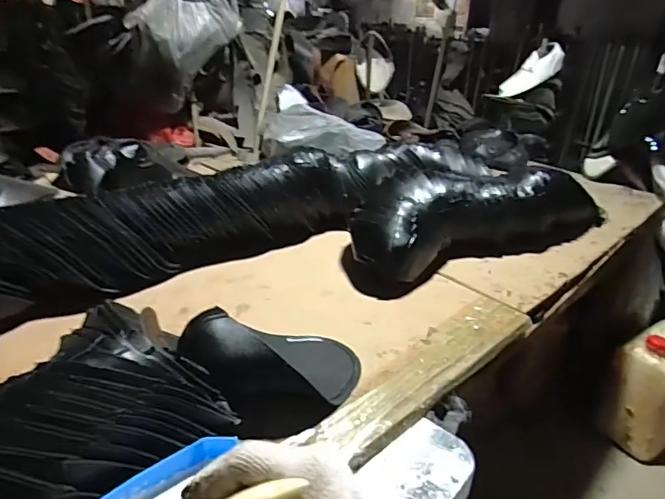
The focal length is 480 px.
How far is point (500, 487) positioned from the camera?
1.70m

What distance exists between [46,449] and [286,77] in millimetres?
1995

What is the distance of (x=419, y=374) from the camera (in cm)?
70.0

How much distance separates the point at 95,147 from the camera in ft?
4.48

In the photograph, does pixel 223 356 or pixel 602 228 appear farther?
pixel 602 228

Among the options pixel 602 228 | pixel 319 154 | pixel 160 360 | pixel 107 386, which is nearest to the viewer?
pixel 107 386

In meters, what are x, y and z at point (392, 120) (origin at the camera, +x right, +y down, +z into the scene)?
(0.255, -0.547, 2.001)

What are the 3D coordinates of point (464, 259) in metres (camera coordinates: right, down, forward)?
(0.296, 0.022, 1.044)

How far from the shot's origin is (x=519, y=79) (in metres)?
1.75

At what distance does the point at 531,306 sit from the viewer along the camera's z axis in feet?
2.84

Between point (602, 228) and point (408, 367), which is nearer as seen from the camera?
point (408, 367)

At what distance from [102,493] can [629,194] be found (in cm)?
163.8

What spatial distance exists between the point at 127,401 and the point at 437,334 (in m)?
0.49

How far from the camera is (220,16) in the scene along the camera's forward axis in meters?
1.50

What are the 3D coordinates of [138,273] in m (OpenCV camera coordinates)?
(-0.338, 0.042, 0.869)

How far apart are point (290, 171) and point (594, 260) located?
0.73 metres

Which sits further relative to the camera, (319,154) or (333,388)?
(319,154)

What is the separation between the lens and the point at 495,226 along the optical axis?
3.383 feet

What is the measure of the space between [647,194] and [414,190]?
0.98 meters

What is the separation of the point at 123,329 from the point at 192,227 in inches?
16.42

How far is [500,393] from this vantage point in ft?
5.65

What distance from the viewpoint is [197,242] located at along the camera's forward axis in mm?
934

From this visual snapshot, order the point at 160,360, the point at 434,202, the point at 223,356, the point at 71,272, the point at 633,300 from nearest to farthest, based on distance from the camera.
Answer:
1. the point at 160,360
2. the point at 223,356
3. the point at 71,272
4. the point at 434,202
5. the point at 633,300
